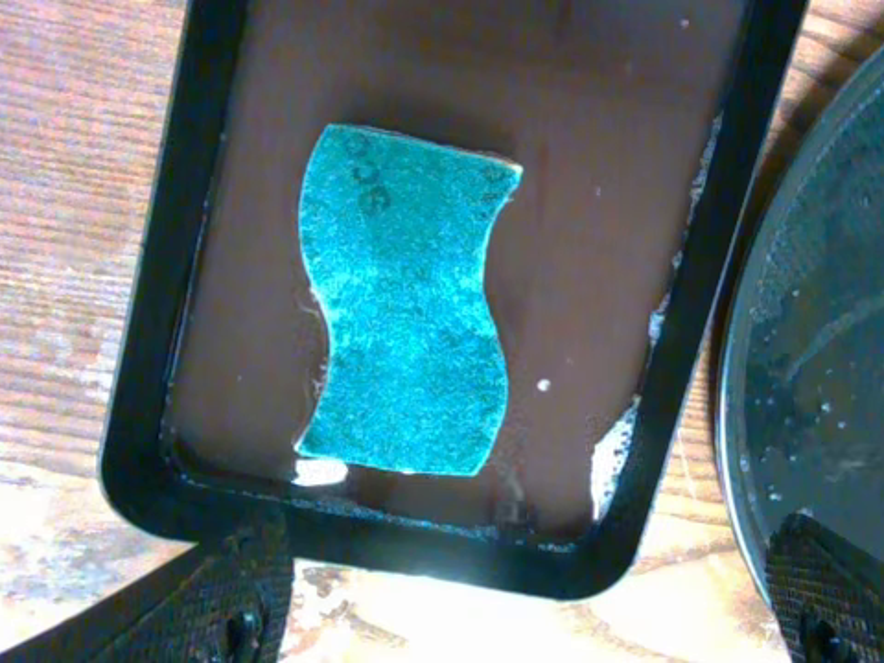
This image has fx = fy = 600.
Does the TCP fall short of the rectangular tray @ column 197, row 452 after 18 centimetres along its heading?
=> Nope.
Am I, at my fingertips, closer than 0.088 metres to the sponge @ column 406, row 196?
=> Nope.
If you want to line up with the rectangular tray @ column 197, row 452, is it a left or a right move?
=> Left.
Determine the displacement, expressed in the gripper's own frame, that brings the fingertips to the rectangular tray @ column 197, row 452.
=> Left: 12.5 centimetres, down: 6.7 centimetres, forward: 11.0 centimetres.
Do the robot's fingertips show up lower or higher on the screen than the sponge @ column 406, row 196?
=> Lower.
